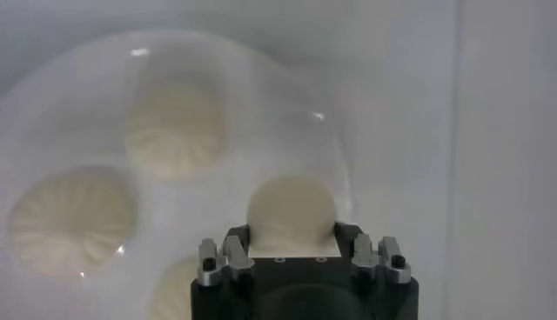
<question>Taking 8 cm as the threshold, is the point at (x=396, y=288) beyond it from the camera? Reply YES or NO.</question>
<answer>YES</answer>
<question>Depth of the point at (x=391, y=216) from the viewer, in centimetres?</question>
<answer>The point at (x=391, y=216) lies at roughly 33.5 cm from the camera.</answer>
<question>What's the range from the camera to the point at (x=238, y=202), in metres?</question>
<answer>The range from the camera to the point at (x=238, y=202) is 0.278 m.</answer>
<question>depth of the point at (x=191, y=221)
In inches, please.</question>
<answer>Along the camera's viewing axis, the point at (x=191, y=221) is 10.5 in out.</answer>
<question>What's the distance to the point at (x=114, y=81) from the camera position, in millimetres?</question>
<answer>Measured from the camera, the point at (x=114, y=81) is 236 mm away.</answer>
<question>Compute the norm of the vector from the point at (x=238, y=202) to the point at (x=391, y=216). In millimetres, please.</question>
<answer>Measured in 3D, the distance from the point at (x=238, y=202) to the point at (x=391, y=216) is 182 mm.</answer>
